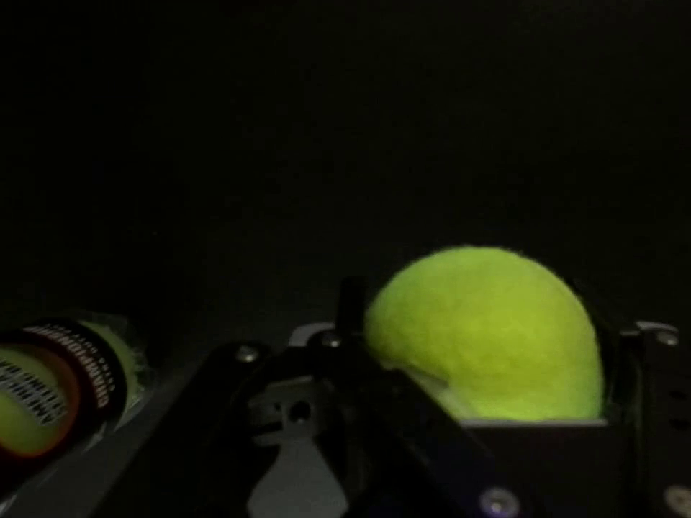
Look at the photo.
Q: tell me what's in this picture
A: a black gripper is holding a fuzzy yellow-green tennis ball over a dark surface, with a clear labelled tube of tennis balls off to the left.
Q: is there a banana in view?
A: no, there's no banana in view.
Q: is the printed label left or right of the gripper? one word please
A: left
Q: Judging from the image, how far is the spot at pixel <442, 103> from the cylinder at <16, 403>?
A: 0.253 m
